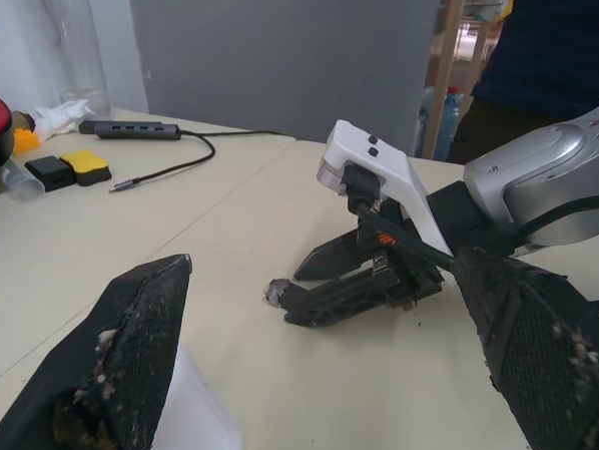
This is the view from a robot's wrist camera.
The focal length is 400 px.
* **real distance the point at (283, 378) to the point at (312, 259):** 0.09 m.
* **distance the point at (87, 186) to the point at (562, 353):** 0.51 m.
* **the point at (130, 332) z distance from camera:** 0.06 m.
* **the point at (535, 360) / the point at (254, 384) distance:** 0.19 m.
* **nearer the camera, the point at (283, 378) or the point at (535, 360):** The point at (535, 360).
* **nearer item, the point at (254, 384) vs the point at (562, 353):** The point at (562, 353).
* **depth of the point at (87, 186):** 0.47 m.
